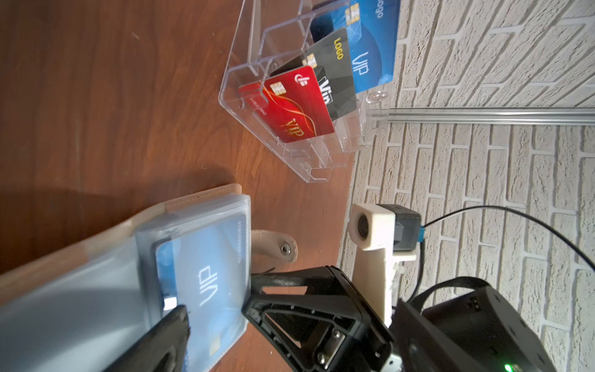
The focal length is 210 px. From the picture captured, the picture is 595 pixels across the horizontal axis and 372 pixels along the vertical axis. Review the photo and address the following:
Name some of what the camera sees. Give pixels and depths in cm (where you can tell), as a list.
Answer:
- clear acrylic tiered rack (238, 81)
- blue credit card (205, 277): 11.3 cm

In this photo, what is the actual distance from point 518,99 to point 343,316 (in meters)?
0.79

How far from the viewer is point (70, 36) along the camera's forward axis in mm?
74

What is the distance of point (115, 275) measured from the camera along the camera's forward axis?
0.08 metres

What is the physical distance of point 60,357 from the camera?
0.224 ft

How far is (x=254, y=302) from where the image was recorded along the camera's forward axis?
14.8cm

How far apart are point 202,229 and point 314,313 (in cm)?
9.6

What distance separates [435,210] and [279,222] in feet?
2.06

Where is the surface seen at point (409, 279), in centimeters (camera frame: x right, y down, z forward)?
(36.9, 26.1, 65.8)

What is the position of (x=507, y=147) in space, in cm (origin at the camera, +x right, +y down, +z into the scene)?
(64.3, -12.4, 62.2)

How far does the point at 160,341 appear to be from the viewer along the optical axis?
0.07 metres

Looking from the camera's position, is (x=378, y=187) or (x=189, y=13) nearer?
(x=189, y=13)

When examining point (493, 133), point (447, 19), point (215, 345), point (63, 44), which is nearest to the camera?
point (63, 44)

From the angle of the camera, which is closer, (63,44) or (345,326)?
(63,44)

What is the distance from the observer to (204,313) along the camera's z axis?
0.381ft

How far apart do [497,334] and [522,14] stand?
1.737 feet

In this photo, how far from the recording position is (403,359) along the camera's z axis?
8.6cm

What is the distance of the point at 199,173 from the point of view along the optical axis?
13.2cm
